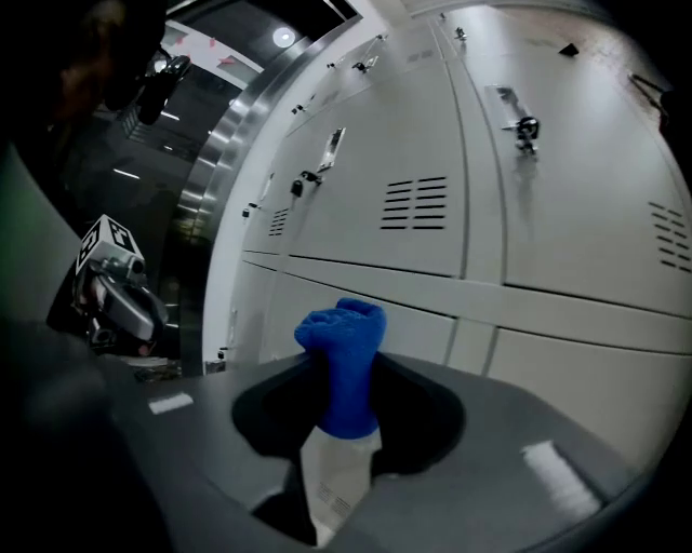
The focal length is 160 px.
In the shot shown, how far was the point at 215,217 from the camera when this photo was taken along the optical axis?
16.22 inches

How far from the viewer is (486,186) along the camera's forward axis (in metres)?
0.12

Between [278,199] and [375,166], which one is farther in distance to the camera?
[278,199]

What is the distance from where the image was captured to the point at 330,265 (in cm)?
21.1

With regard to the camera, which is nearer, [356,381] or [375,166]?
[356,381]

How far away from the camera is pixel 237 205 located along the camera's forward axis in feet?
1.50

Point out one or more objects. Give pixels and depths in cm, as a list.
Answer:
- cloth (344, 346): 9.2 cm
- lockers (433, 142): 15.5 cm

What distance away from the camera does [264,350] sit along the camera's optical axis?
0.935 ft

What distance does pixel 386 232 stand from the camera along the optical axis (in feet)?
0.57

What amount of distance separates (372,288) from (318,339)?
0.09 m

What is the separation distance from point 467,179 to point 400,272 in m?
0.12

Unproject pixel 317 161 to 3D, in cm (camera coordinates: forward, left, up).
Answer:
(29.2, 6.2, 23.1)

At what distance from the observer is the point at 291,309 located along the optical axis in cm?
24.7

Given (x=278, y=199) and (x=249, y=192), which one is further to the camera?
(x=249, y=192)

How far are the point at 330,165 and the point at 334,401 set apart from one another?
0.32 metres

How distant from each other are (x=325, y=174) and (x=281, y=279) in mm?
203

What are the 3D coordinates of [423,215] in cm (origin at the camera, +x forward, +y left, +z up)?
(15.1, -7.6, 6.0)

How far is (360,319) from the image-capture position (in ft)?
0.32
